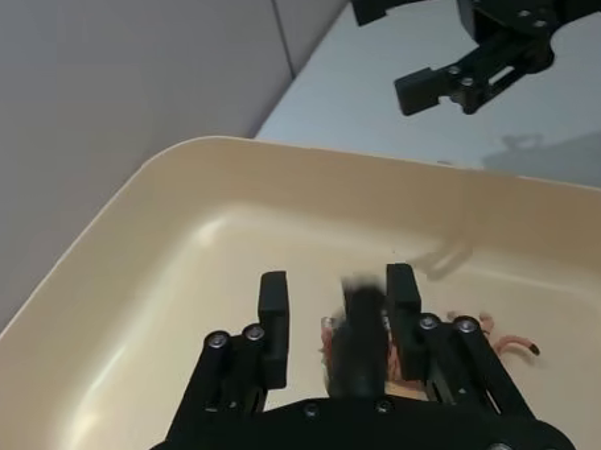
Given 600 mm, is point x=330, y=256 nearer the camera than that? Return JSON. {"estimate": true}
Given 740 mm, is point x=542, y=201 nearer the camera than that? Return JSON. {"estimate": true}
Given 300 mm, is point x=464, y=136 nearer the camera than that? Return JSON. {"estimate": false}
Given 200 mm, is point x=29, y=160 nearer the camera than that? Return JSON. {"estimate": false}
